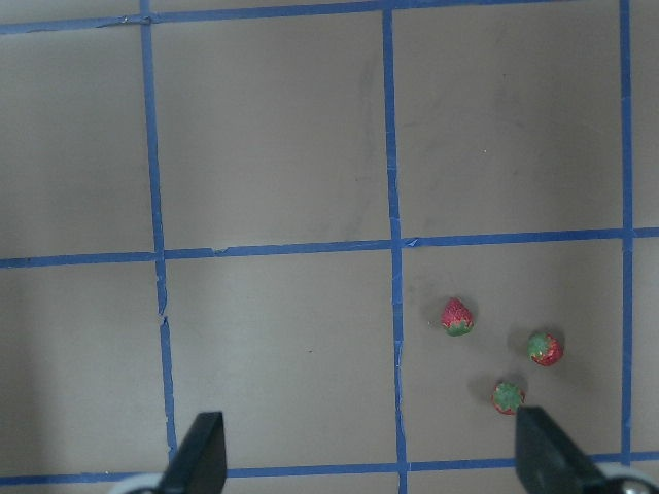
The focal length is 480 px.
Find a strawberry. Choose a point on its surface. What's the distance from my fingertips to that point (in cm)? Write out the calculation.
Where the fingertips would meet: at (367, 420), depth ≈ 16.0 cm
Strawberry: at (456, 318), depth ≈ 46.8 cm
Forward = object depth - fingertip depth = 46.8 - 16.0 = 30.8 cm
Right of the fingertips ≈ 11.1 cm
Down from the fingertips ≈ 1.1 cm
Total distance = √(forward² + right² + down²) = √(30.8² + 11.1² + 1.1²) = 32.8 cm
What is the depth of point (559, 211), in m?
0.483
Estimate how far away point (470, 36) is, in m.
0.472
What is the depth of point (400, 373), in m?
0.498
